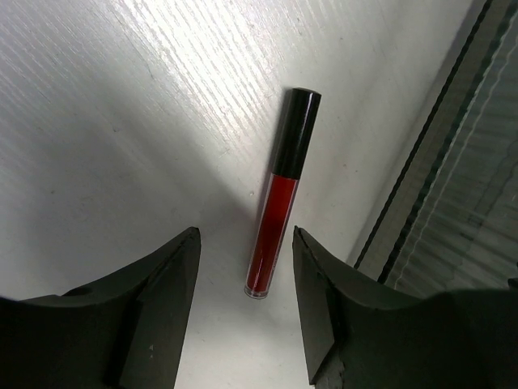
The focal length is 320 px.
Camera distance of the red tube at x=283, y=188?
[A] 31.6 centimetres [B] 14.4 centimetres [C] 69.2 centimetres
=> [B] 14.4 centimetres
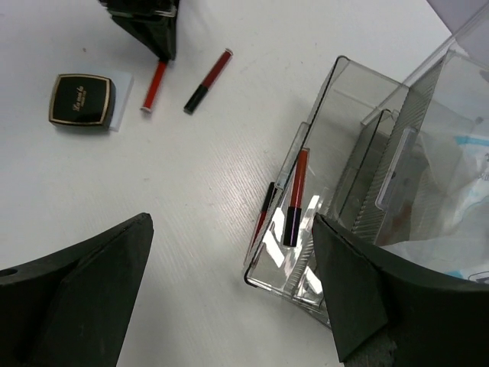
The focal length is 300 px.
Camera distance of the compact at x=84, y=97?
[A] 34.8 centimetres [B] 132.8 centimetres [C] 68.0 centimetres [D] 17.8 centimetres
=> [A] 34.8 centimetres
